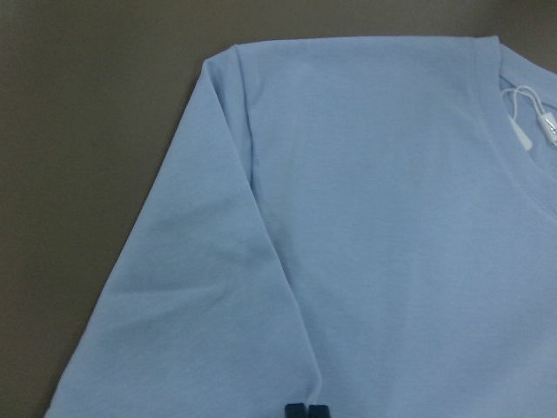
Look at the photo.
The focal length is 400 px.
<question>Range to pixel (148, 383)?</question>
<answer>0.181 m or so.</answer>
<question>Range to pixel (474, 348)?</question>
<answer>0.210 m or so.</answer>
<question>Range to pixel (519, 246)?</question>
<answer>0.227 m or so.</answer>
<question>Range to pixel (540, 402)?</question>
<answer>0.209 m or so.</answer>
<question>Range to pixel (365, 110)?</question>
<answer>0.232 m or so.</answer>
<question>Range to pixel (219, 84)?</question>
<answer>0.221 m or so.</answer>
